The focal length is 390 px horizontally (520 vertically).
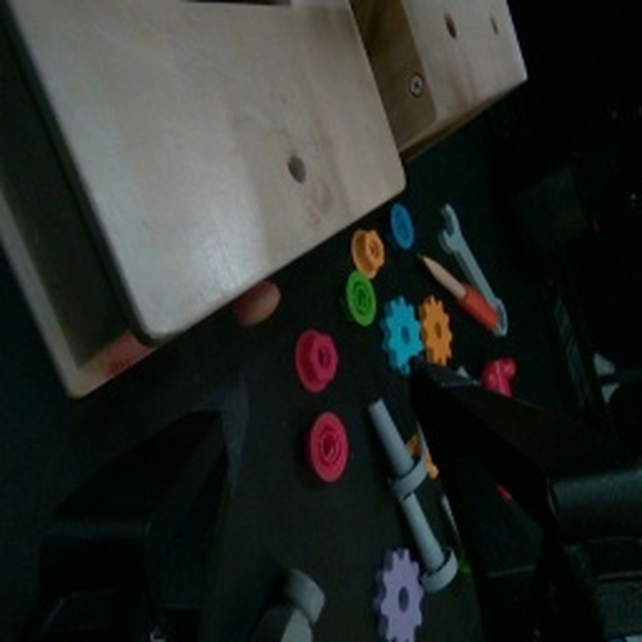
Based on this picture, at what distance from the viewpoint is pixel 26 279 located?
0.162m

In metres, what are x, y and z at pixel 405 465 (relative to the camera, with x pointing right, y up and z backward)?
(0.066, -0.083, -0.311)

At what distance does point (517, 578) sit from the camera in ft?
0.328

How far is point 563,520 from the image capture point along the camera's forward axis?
71mm

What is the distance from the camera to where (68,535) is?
7.0cm

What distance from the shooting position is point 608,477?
73 millimetres

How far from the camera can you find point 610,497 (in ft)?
0.235

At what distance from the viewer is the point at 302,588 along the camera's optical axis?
232mm

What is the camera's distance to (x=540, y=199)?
0.605 meters

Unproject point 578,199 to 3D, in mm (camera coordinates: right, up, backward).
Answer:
(384, 141, -584)

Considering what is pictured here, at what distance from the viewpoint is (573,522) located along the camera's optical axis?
71mm

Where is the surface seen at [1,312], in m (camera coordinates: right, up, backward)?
(-0.146, 0.004, -0.177)
